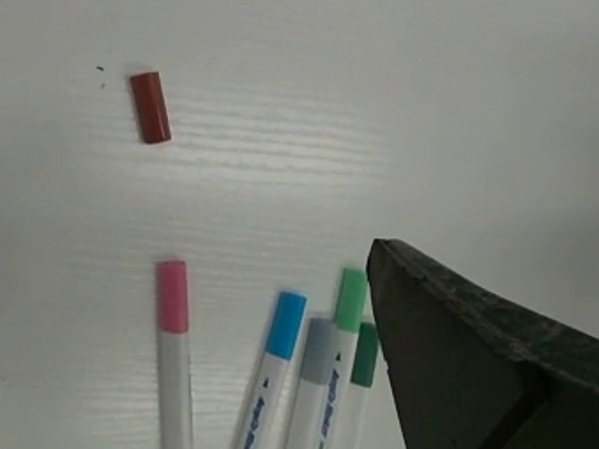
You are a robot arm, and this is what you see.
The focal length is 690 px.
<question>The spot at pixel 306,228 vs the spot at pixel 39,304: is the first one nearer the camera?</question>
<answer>no</answer>
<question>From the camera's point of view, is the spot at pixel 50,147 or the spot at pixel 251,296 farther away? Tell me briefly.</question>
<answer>the spot at pixel 251,296</answer>
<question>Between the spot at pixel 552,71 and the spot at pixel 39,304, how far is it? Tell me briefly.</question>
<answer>Approximately 30.8 cm.</answer>
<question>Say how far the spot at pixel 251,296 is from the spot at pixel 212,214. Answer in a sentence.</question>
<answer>It's about 4.4 cm.</answer>
